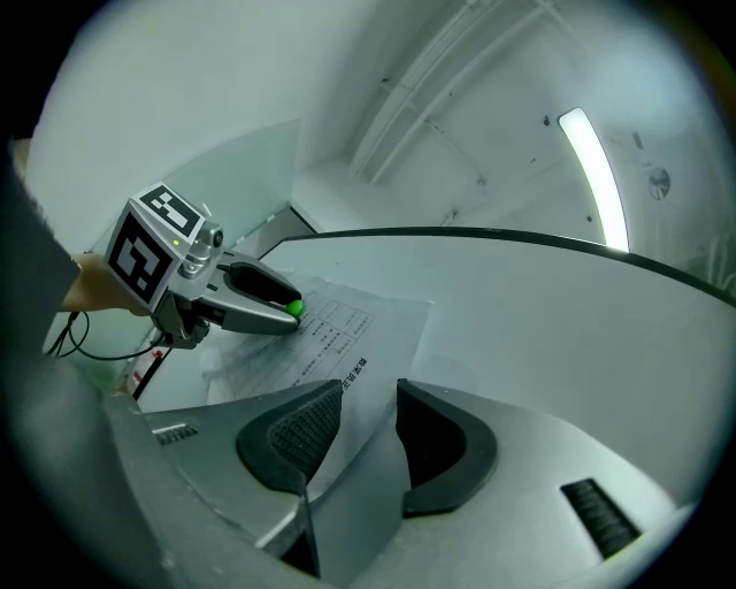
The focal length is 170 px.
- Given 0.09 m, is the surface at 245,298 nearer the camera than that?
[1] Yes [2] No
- [2]
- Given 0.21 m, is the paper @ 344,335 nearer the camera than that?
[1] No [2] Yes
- [2]
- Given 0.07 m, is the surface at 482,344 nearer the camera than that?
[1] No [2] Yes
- [1]
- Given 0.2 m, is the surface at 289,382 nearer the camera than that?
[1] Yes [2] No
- [1]
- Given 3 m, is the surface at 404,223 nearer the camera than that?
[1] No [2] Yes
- [2]
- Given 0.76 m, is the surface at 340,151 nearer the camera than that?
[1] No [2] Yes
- [1]
